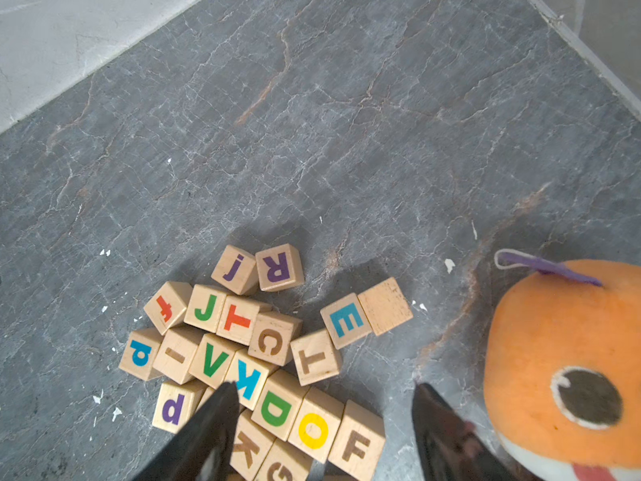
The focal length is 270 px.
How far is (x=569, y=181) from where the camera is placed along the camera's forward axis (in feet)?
0.694

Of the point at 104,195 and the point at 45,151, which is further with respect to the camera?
the point at 45,151

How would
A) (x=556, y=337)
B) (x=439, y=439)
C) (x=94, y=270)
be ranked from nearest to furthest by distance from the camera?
(x=439, y=439), (x=556, y=337), (x=94, y=270)

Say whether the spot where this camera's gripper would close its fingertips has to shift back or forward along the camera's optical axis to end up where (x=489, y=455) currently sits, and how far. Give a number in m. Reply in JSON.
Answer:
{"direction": "back", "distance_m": 0.033}

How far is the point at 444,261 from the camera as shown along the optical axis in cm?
21.8

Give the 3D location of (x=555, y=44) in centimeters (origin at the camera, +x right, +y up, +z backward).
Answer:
(21.1, 16.4, -23.5)

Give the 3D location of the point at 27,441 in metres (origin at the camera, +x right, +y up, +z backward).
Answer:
(-0.274, -0.177, -0.260)

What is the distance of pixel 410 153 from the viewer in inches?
9.50

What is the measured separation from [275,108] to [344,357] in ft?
0.762

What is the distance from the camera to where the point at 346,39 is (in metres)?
0.277

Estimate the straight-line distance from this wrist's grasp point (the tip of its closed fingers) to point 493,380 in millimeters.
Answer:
114

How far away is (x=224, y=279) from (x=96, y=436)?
0.186 metres

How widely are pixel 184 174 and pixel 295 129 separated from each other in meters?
0.123

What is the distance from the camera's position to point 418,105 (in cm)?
24.8

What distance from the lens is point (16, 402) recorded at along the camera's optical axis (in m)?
0.271

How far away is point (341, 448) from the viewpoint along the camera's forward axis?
18.0cm

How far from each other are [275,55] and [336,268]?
0.732 feet

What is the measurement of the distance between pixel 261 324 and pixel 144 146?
233 mm

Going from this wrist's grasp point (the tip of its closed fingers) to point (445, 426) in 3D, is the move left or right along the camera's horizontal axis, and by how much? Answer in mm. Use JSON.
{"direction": "right", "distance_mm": 31}

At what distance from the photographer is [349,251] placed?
235 millimetres

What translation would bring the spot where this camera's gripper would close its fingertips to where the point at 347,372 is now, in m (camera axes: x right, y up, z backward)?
(0.019, -0.048, -0.121)

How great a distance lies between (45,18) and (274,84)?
258mm

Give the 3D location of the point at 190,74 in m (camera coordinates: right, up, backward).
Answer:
(-0.145, 0.174, -0.307)

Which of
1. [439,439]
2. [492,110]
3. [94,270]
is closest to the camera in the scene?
[439,439]

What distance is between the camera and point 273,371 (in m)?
0.208

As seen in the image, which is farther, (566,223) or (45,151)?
(45,151)

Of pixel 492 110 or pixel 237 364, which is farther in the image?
pixel 492 110
